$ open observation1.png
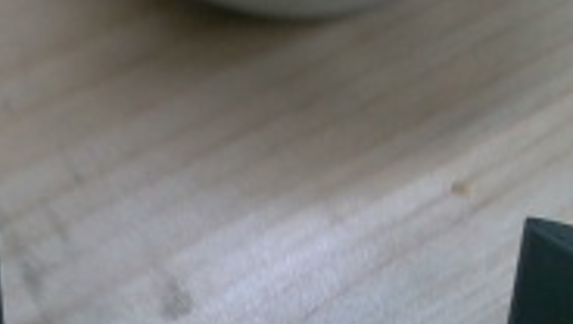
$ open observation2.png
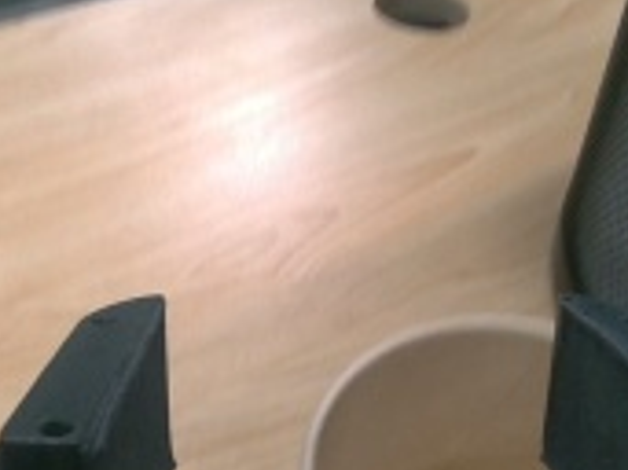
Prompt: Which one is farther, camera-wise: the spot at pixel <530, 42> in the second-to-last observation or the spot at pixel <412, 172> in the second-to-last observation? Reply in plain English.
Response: The spot at pixel <530, 42> in the second-to-last observation, I'd say.

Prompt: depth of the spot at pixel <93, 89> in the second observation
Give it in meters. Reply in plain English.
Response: I'd say 0.350 metres.

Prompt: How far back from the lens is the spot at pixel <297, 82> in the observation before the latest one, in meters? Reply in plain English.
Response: Estimated at 0.152 metres.

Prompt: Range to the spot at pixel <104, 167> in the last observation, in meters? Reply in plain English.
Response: Its depth is about 0.313 metres.

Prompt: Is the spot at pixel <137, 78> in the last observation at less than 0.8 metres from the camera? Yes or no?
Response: yes

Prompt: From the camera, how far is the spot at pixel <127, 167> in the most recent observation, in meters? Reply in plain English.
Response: It's roughly 0.314 metres from the lens.

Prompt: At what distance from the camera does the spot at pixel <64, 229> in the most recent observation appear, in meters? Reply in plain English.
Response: It's 0.285 metres away.

